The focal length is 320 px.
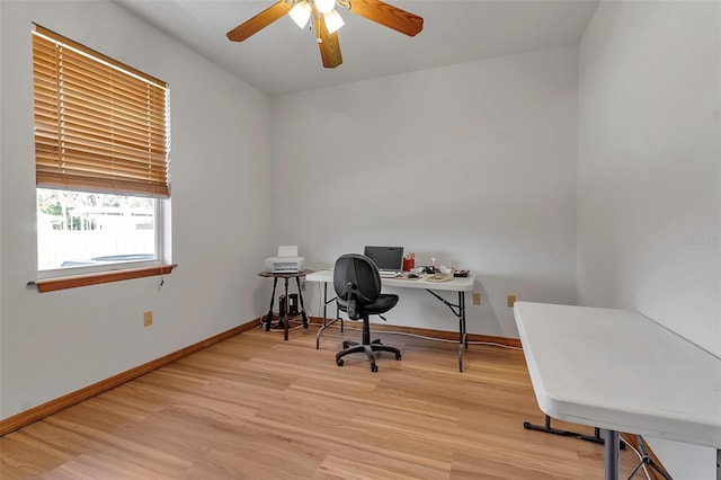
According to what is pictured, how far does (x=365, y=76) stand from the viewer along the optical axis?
3.30 m

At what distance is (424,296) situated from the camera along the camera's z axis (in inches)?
127

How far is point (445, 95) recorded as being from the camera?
312 cm

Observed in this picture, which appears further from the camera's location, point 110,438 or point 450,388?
point 450,388

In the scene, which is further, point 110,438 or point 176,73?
point 176,73

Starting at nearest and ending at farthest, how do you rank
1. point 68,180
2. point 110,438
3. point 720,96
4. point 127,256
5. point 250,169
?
point 720,96
point 110,438
point 68,180
point 127,256
point 250,169

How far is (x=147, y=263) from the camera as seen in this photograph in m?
2.53

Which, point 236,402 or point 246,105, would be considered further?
point 246,105

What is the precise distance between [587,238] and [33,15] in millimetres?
3785

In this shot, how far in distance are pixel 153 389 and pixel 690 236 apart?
9.87ft

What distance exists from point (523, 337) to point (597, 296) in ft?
4.82

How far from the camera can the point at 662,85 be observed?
4.59ft

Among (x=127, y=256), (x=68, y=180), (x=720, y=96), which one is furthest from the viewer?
(x=127, y=256)

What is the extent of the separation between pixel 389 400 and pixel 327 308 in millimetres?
1702

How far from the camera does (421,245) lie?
3229 mm

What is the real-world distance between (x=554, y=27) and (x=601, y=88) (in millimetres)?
711

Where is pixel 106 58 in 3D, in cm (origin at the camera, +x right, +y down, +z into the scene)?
(-170, -122, 217)

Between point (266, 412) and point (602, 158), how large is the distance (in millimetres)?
2667

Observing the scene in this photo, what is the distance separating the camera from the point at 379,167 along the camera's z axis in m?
3.38

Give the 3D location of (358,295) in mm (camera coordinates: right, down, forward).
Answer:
(-13, 430, 2492)

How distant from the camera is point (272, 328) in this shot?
3.51m

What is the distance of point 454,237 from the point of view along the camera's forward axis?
3119 millimetres

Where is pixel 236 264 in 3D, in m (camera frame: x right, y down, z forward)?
(-1.29, 0.25, 3.34)
